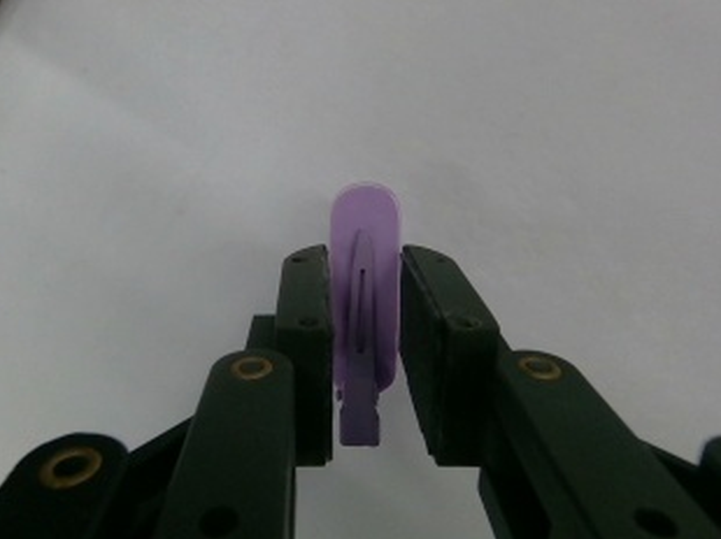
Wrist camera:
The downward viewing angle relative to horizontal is 88 degrees.
